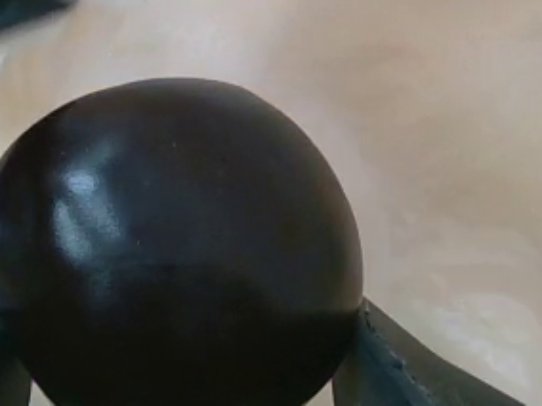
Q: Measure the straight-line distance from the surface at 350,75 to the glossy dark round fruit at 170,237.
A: 18.5 cm
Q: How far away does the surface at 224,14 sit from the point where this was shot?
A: 30.5 cm
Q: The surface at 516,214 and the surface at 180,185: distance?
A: 17.1 cm
